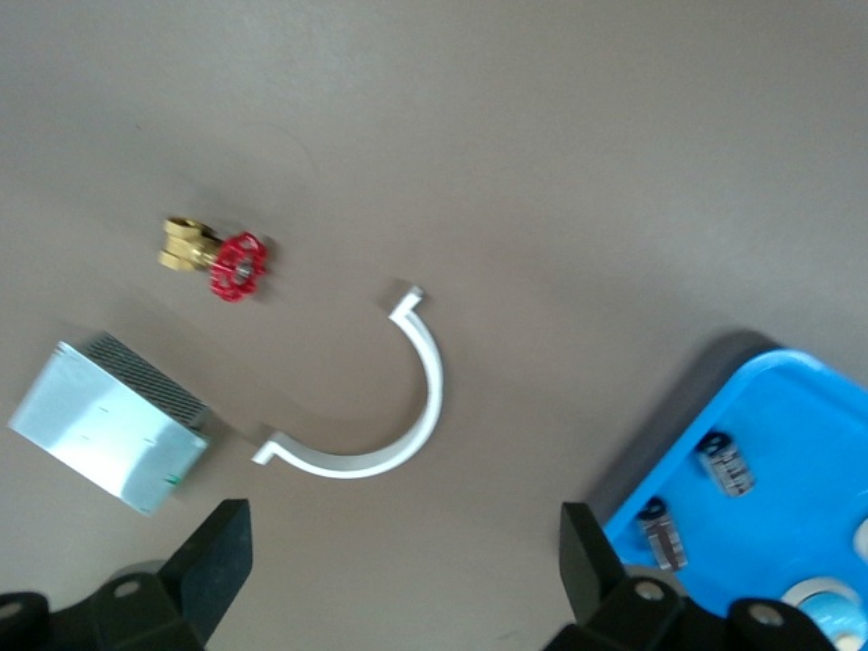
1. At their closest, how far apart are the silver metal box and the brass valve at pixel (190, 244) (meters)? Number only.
0.089
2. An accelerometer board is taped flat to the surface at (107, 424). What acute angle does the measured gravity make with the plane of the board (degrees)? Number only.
89
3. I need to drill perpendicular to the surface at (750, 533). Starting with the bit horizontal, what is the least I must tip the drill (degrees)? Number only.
88
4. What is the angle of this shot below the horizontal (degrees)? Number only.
72
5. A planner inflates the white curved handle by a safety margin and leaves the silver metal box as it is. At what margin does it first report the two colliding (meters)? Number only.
0.036
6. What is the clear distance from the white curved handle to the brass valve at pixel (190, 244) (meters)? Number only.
0.124
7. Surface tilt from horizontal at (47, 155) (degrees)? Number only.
0
